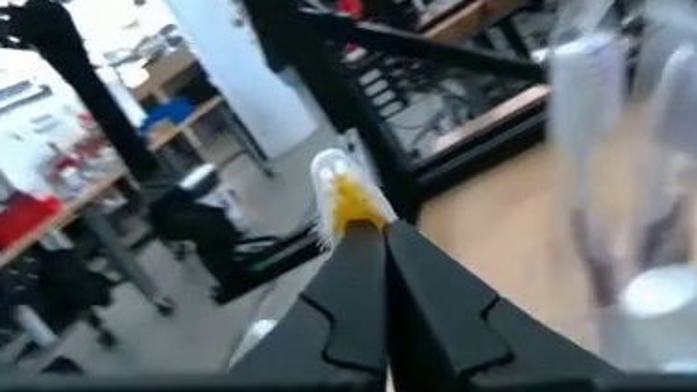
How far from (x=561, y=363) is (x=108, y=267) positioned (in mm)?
4234

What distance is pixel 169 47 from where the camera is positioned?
16.670 feet

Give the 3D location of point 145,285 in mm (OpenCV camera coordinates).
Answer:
(-1329, 579, 3928)

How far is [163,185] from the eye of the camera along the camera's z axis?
709 mm

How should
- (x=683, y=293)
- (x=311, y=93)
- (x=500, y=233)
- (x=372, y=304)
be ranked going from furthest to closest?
(x=311, y=93) > (x=500, y=233) > (x=683, y=293) > (x=372, y=304)

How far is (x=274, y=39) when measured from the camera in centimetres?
59.1

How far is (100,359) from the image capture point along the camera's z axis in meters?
3.743

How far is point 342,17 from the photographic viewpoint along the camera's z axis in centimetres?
57.8

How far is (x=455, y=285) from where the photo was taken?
0.080 meters

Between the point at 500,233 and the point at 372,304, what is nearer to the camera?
the point at 372,304

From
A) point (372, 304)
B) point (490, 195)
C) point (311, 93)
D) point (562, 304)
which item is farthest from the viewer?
point (311, 93)

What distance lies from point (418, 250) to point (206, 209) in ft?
2.127

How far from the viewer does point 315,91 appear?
60.6 cm

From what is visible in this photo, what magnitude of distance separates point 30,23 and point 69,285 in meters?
3.336

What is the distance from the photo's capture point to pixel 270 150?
5.676m

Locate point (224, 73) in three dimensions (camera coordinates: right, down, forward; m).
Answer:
(-1.135, -1.126, 5.377)

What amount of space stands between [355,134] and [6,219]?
3.359 meters

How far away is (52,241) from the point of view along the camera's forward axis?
3.630m

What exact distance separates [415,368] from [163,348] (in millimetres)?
3673

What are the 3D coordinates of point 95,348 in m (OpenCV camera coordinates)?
(-1.574, 0.941, 3.749)

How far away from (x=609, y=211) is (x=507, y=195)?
0.124 meters

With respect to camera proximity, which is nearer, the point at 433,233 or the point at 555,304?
the point at 555,304

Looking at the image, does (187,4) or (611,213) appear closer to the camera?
(611,213)
